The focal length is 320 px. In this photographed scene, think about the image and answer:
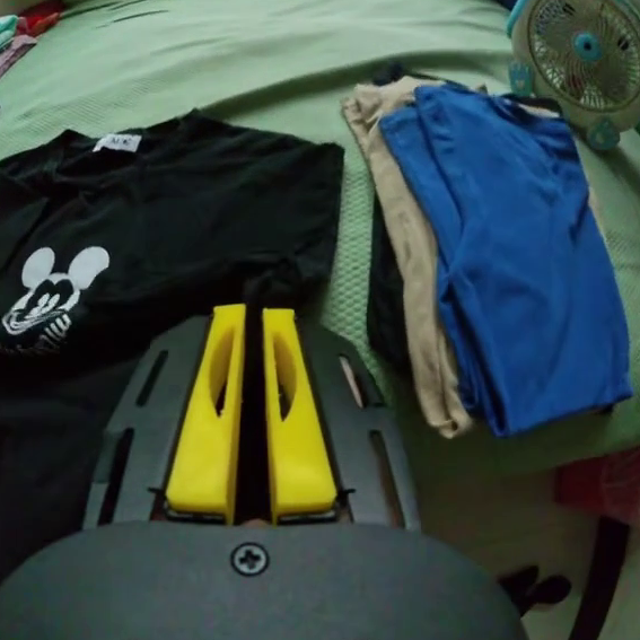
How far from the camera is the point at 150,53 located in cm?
38.3

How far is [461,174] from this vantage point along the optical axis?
23.9 cm

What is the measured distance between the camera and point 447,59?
1.290 ft

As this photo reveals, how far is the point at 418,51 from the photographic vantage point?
373 mm

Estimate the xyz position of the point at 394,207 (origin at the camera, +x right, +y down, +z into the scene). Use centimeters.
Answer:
(6.4, -9.3, 25.4)

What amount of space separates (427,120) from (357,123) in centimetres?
8.5

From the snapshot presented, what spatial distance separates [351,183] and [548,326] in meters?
0.212

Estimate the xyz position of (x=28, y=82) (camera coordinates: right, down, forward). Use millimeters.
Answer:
(-611, -538, 372)

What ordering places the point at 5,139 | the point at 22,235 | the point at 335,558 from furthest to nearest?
1. the point at 5,139
2. the point at 22,235
3. the point at 335,558

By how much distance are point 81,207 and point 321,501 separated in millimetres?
365

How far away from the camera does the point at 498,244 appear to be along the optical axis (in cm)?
21.6

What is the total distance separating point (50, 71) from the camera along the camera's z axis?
384mm

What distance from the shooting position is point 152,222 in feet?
0.860

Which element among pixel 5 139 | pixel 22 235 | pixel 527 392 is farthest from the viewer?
pixel 5 139

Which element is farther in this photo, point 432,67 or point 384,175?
point 432,67

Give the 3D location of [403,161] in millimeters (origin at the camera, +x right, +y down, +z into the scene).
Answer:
(78, -138, 258)

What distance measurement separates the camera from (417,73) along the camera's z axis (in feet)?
1.124

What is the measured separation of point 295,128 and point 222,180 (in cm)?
10.7

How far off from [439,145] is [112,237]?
1.040 ft

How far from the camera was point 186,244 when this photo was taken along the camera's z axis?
0.255m

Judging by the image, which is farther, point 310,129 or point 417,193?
point 310,129

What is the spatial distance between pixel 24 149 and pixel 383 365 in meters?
0.557

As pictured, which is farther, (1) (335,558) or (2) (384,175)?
(2) (384,175)
